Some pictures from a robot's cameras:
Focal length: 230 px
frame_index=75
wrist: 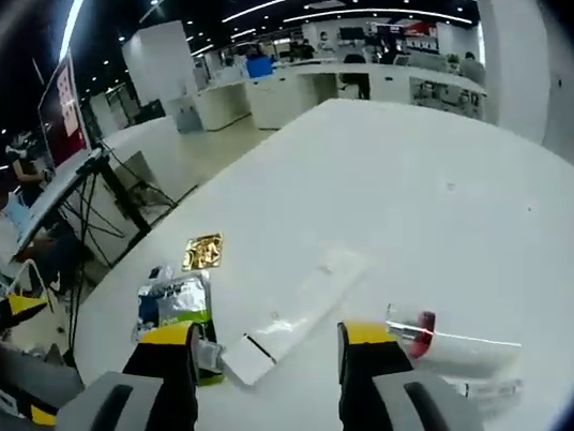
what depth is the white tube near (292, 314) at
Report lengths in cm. 22.4 centimetres.
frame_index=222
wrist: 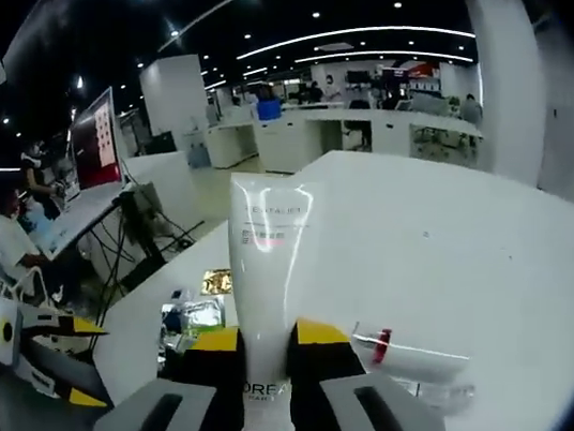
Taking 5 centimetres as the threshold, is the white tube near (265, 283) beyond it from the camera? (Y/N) Y.
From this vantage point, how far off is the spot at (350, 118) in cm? 216.8 centimetres.
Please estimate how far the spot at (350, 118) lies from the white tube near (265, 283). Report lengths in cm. 241.6 centimetres.
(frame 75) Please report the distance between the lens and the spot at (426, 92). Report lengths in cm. 287.5 centimetres.
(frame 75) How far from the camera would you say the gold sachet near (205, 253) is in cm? 31.7 centimetres.
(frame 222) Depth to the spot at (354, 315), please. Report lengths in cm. 29.8 centimetres.
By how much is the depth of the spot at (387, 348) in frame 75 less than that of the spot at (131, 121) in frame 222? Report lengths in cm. 392.9 centimetres.
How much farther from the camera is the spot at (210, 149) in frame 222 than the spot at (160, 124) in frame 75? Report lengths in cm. 204.7 centimetres.
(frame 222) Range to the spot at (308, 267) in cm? 10.4 centimetres.
